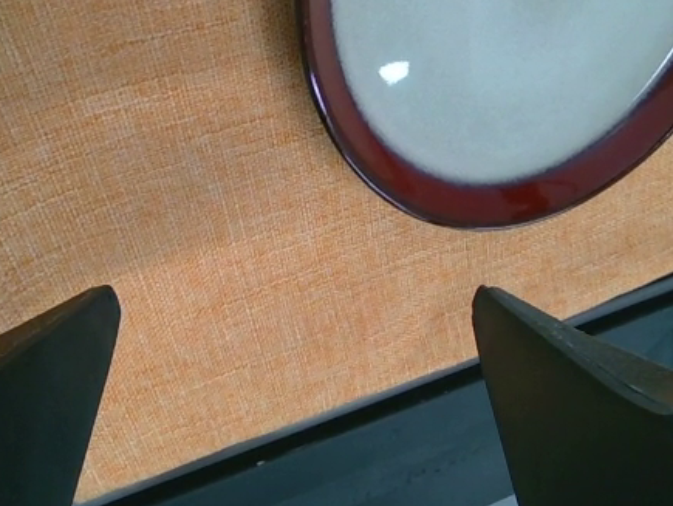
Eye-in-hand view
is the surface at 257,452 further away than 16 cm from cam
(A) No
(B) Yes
(B)
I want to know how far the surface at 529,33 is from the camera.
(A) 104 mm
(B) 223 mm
(B)
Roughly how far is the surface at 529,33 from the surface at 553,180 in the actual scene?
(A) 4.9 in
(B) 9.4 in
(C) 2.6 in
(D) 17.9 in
(C)
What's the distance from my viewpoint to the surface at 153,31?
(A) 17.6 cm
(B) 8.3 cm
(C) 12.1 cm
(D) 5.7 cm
(A)
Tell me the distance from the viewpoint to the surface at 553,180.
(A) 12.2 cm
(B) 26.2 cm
(B)
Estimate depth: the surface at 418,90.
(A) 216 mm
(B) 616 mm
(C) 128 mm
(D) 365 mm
(A)
